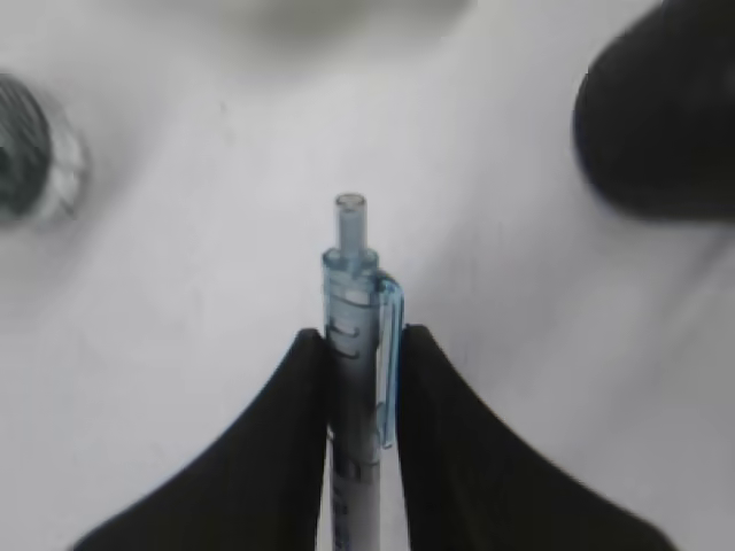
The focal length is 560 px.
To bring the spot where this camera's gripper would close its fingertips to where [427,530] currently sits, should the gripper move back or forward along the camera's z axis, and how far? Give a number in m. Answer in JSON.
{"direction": "back", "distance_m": 0.038}

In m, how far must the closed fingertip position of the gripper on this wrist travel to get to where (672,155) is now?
0.113

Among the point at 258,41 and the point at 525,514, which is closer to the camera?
the point at 525,514

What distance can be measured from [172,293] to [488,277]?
0.129 metres

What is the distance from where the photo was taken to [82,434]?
240 millimetres

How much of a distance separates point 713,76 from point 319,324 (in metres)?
0.159

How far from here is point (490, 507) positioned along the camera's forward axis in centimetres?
6.2

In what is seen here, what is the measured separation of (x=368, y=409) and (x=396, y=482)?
144 mm

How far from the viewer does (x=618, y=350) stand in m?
0.235

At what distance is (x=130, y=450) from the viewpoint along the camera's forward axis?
0.792 ft

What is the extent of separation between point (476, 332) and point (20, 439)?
0.198 m

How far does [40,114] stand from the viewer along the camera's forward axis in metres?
0.205

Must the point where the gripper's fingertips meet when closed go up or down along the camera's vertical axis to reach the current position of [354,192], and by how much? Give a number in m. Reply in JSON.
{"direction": "up", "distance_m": 0.050}

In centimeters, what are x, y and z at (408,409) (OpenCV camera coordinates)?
(0.7, 2.8, 10.0)

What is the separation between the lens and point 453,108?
217 mm

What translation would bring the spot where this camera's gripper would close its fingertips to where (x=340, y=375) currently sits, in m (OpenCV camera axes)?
(-0.005, -0.001, -0.008)

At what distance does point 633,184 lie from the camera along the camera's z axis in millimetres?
199

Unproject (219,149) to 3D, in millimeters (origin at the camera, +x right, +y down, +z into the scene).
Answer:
(-59, -41, 220)

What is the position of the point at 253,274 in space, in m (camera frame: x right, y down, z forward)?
(-0.048, 0.008, 0.229)

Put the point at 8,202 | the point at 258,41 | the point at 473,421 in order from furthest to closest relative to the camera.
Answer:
the point at 258,41 > the point at 8,202 > the point at 473,421

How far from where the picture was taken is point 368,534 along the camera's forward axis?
13.3 cm

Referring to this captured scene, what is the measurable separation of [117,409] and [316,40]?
17.1cm

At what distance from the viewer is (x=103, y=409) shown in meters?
0.239

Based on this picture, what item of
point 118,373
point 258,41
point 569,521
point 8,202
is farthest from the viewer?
point 118,373

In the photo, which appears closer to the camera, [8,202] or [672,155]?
[672,155]

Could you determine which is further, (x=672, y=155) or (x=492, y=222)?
(x=492, y=222)
